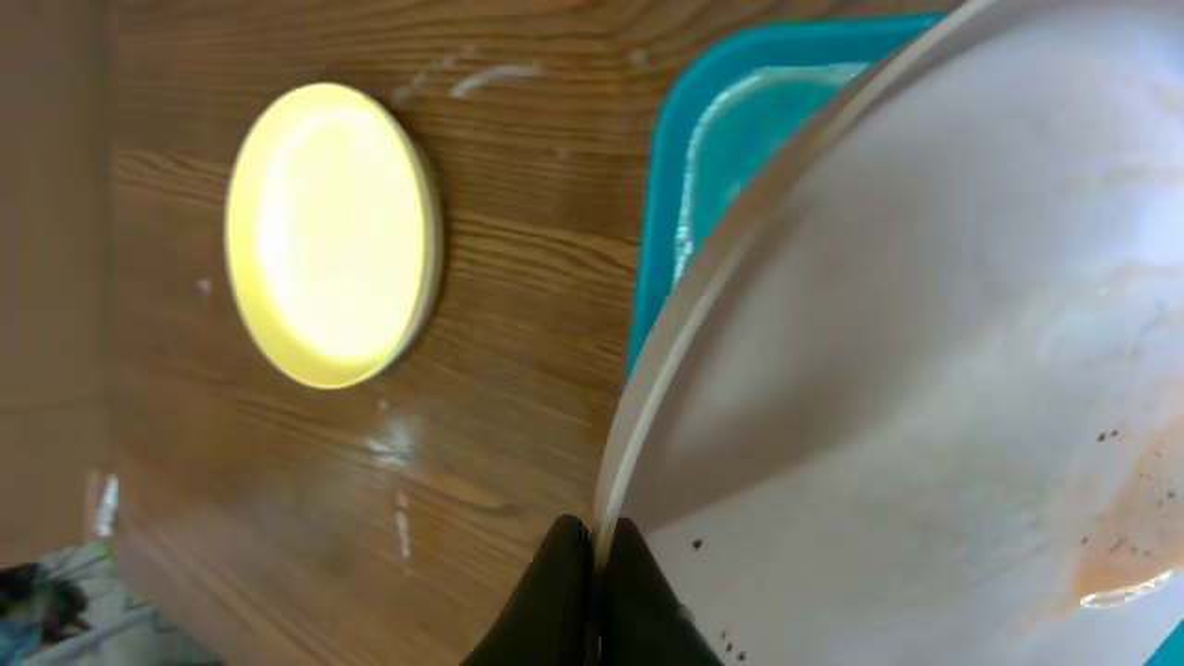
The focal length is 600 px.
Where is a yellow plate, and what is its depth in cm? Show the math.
Pixel: (335, 235)
Endpoints: (320, 84), (345, 386)
Size in the image = sqrt((345 - 320)^2 + (386 - 84)^2) = 303 px
Actual size: about 18.3 cm
Depth = focal length * actual size / size in the image = 600 * 18.3 / 303 = 36.2 cm
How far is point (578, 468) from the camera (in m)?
0.327
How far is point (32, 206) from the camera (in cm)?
48.9
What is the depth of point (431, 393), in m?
0.371
